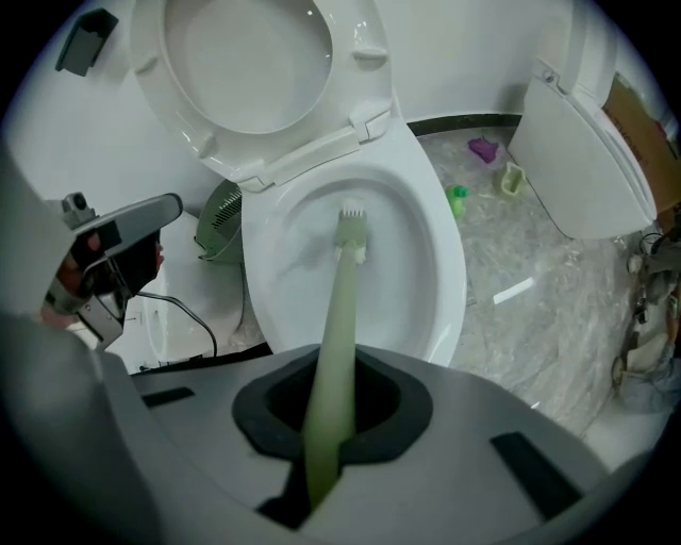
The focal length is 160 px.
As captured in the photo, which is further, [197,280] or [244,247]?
[197,280]

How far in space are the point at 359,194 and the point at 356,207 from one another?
0.463ft

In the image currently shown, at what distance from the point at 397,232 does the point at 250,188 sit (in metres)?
0.326

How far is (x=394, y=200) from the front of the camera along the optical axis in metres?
0.302

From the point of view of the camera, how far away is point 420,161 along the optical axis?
217mm

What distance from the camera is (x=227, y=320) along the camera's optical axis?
0.655 meters

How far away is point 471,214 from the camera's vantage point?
522mm

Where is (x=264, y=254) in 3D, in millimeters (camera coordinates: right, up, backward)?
(-143, 26, -289)

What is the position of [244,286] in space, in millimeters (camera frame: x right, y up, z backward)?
(-517, -100, -794)

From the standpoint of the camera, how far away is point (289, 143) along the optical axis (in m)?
0.232

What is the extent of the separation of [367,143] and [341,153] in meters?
0.054

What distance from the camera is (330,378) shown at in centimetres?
7.7

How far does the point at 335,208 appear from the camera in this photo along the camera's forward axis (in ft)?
1.299

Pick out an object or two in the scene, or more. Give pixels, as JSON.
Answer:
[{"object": "toilet brush", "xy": [338, 318]}]

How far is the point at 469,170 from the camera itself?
54.1 cm

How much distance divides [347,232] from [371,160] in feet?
0.480

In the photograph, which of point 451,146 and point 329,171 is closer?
point 329,171

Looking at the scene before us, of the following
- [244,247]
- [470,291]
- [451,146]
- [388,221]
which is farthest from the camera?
[451,146]
